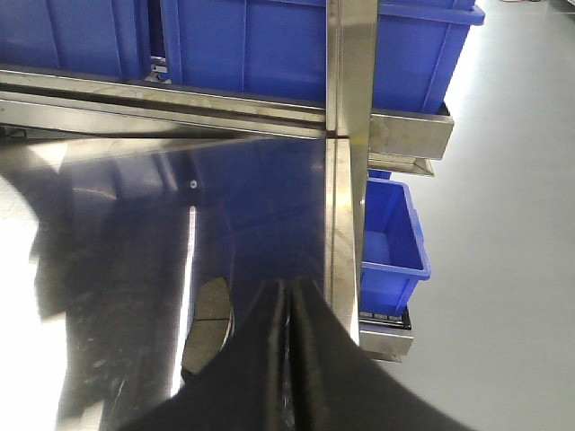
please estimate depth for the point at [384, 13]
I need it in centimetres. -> That's 61.7 centimetres.
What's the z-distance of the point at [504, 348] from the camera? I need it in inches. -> Roughly 50.3 inches.
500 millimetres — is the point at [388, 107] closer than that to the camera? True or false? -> false
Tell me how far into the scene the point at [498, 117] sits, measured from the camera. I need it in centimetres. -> Depth: 239.3 centimetres.
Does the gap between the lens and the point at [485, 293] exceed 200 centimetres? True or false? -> false
